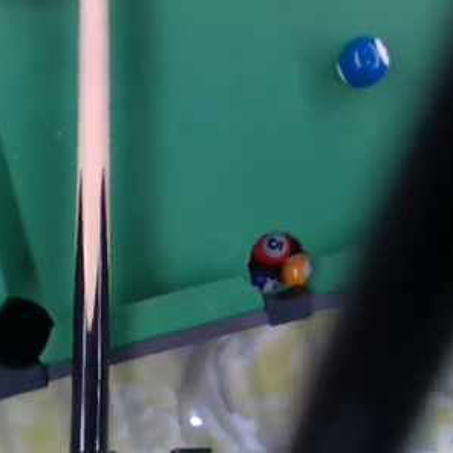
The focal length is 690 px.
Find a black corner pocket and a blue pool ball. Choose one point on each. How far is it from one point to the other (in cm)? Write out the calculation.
Black corner pocket: pixel (16, 334), depth ≈ 36.7 cm
Blue pool ball: pixel (363, 61), depth ≈ 35.5 cm
Gap across the image ≈ 22.8 cm
Depth gap = 36.7 − 35.5 = 1.2 cm
Total distance = √(gap across the image² + depth gap²) = √(22.8² + 1.2²) = 22.8 cm
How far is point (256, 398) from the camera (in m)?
0.437
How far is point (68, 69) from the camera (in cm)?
36.8
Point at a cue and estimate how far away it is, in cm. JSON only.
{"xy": [91, 308], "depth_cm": 34.1}
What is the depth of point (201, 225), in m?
0.377
